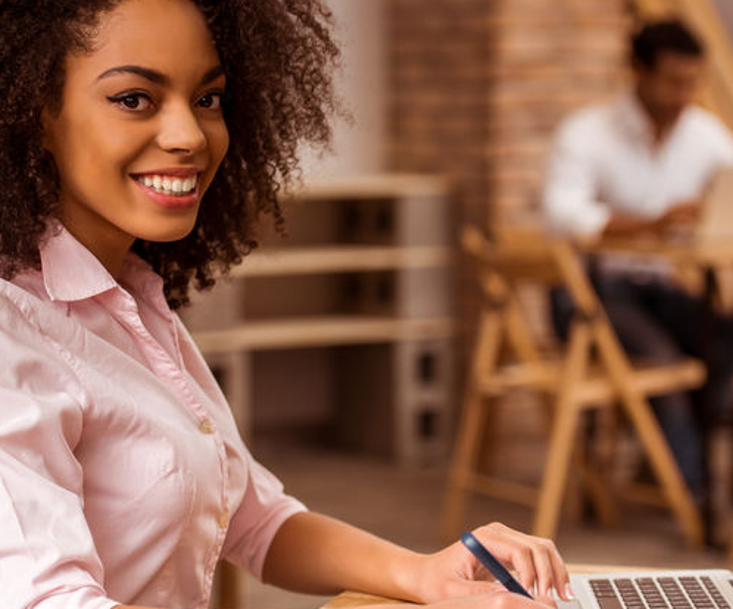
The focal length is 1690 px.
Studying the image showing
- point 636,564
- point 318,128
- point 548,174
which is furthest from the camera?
point 548,174

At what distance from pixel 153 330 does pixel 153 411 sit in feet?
0.62

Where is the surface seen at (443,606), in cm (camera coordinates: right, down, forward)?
(6, 23, 127)

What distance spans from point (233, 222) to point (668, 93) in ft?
12.0

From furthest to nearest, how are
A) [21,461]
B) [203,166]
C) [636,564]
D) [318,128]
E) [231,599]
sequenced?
[636,564], [231,599], [318,128], [203,166], [21,461]

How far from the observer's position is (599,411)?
6.27 meters

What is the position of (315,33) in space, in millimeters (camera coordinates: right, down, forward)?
(-55, -294, 1831)

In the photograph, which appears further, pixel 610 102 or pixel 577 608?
pixel 610 102

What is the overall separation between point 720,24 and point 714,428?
271cm

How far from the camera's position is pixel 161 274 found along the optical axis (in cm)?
182

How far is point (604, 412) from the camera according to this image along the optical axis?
623 cm

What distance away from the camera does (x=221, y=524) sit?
157cm

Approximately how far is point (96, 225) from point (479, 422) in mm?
3368

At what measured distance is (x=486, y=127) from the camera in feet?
19.8

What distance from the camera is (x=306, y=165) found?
6188mm

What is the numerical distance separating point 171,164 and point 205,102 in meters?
0.11

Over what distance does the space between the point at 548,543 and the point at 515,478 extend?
4353 millimetres

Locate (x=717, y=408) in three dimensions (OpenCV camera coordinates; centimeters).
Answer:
(103, 31, 496)

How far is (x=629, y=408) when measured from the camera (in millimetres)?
4684

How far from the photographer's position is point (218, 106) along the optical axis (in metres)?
1.61

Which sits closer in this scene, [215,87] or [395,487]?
[215,87]

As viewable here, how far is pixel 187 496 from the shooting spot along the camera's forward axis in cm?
148

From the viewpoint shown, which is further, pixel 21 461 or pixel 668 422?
pixel 668 422
